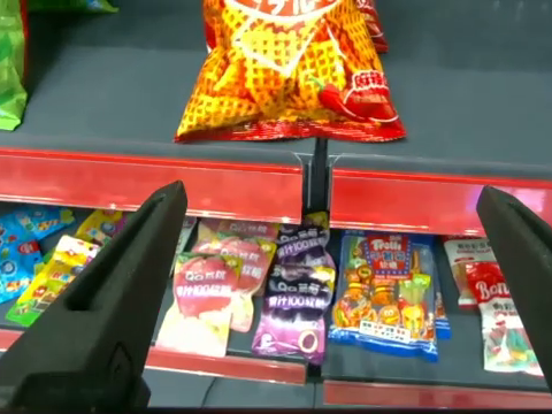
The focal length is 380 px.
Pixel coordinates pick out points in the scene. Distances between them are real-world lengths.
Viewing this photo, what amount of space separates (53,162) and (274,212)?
0.159 metres

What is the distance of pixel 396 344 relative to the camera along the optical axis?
1.802 ft

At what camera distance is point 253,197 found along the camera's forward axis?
255 millimetres

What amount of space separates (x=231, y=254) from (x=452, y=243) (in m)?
0.390

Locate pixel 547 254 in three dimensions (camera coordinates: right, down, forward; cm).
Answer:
(6.6, 1.2, 8.7)

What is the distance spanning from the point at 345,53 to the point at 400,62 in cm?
11.9

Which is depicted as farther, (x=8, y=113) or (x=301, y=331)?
(x=301, y=331)

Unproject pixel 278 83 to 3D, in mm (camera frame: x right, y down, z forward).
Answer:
(2, -72, 224)

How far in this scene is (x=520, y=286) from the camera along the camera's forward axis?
97mm

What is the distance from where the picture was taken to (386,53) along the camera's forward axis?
0.332 metres

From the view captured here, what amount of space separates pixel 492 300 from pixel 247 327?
0.393 meters

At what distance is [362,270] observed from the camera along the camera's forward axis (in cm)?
61.9

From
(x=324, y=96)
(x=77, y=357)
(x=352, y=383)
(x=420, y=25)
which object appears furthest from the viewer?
(x=352, y=383)

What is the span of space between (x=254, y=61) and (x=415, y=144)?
0.389 ft

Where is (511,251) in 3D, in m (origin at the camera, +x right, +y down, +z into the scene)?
(0.066, 0.012, 0.101)

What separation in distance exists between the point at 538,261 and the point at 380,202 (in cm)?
15.6

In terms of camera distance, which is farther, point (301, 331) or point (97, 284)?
point (301, 331)

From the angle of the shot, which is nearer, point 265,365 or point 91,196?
point 91,196

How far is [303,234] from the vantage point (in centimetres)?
66.9

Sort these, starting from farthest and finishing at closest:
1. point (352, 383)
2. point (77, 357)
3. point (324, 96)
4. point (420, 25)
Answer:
point (352, 383), point (420, 25), point (324, 96), point (77, 357)

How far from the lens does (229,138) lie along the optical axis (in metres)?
0.258

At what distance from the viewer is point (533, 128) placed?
0.258 meters

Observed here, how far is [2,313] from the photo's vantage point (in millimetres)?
640
